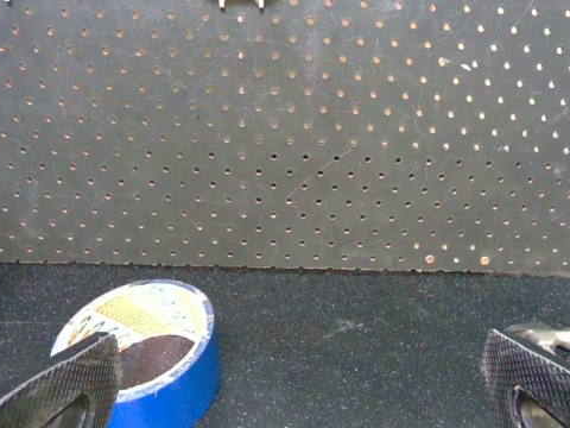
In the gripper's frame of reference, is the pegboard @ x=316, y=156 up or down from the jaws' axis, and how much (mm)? down 33 mm
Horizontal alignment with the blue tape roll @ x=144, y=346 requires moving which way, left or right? left
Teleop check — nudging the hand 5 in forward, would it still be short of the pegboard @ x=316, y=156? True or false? true
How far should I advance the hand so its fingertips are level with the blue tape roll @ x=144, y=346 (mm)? 125 mm
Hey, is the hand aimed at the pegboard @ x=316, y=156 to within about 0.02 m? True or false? false
